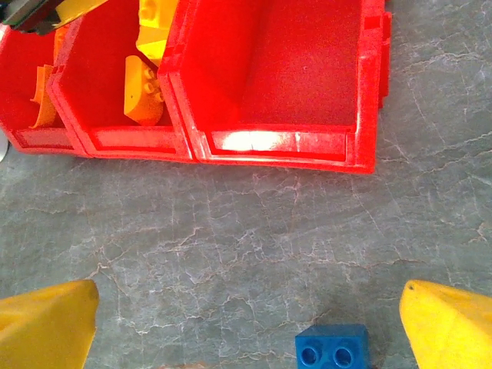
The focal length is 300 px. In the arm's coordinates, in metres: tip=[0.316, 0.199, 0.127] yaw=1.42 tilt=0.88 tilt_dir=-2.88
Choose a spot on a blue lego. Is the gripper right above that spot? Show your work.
Blue lego: at (332, 348)
Going straight down, the gripper lands at: (326, 290)
Gap right in the picture ≈ 0.010 m
Gap up in the picture ≈ -0.026 m
Picture right, in the arm's axes = (cos(yaw), sin(yaw)) = (cos(1.42), sin(1.42)) = (0.150, 0.989)
Picture up, in the arm's axes = (-sin(yaw), cos(yaw)) = (-0.989, 0.150)
Move = gap right * picture right + gap up * picture up = 0.010 * (0.150, 0.989) + (-0.026) * (-0.989, 0.150) = (0.027, 0.006) m
New position = tip + move = (0.316, 0.199) + (0.027, 0.006) = (0.343, 0.205) m
Length of the move = sqrt(0.027^2 + 0.006^2) = 0.028 m
Lined up (within 0.02 m)? 0.028 >= 0.02, so no
